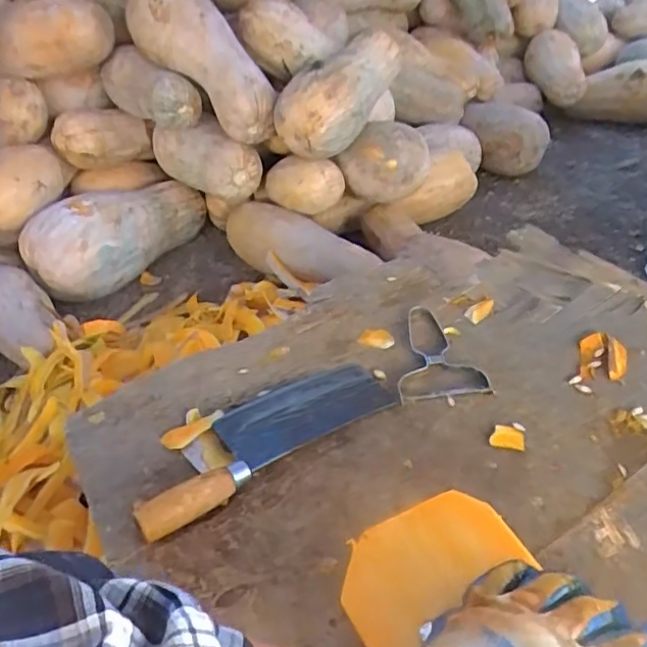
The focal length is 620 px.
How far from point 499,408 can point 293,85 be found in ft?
2.634

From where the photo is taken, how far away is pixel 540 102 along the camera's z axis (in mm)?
1908

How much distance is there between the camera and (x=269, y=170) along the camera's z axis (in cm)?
128.0

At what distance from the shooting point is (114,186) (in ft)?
4.065

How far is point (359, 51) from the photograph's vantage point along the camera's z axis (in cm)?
129.2

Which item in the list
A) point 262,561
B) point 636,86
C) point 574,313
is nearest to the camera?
point 262,561

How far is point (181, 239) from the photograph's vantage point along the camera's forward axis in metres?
1.390

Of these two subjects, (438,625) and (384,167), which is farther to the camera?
(384,167)

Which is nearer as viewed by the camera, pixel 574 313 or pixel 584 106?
pixel 574 313

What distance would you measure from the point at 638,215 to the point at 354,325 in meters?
1.088

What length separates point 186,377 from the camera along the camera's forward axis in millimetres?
684

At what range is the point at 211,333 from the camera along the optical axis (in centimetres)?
98.5

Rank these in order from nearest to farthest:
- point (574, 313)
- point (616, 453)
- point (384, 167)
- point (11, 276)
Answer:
point (616, 453)
point (574, 313)
point (11, 276)
point (384, 167)

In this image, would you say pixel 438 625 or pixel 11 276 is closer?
pixel 438 625

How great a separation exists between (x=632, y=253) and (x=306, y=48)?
86.4cm

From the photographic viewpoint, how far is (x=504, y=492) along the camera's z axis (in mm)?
529

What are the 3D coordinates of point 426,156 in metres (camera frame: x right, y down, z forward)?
(0.205, -0.334, 1.231)

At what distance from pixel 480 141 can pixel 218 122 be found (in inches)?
29.07

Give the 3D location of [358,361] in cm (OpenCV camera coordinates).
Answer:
(3.9, 4.2, 67.8)

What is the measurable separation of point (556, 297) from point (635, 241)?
31.57 inches

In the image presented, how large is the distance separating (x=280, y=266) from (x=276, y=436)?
659 mm

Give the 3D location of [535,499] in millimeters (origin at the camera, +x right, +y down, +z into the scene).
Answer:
(179, 149, 520)

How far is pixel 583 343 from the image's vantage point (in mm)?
655
